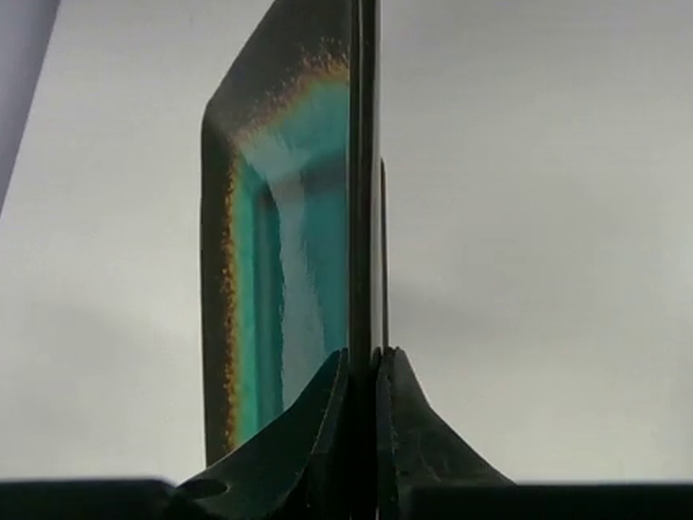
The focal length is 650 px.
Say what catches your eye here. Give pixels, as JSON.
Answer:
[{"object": "plate", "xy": [283, 234]}]

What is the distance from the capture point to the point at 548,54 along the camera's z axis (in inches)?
15.89

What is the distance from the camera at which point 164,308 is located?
517 millimetres

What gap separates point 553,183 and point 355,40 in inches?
11.09

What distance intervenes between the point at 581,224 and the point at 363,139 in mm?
275

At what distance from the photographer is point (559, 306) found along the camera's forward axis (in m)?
0.369

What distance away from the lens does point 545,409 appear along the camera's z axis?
362 mm

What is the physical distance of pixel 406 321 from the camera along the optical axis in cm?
41.4

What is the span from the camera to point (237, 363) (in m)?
0.267

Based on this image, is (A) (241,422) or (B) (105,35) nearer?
(A) (241,422)

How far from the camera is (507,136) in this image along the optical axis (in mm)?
406

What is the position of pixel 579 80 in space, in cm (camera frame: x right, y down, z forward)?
(14.3, -11.0, 39.1)

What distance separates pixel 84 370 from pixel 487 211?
1.182 feet

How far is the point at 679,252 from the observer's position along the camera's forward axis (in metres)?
0.343

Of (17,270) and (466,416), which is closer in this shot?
(466,416)

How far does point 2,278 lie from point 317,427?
61.3 centimetres

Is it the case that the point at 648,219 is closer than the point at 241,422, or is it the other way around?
the point at 241,422

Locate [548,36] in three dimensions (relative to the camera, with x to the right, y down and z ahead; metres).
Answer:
(0.129, -0.142, 0.406)
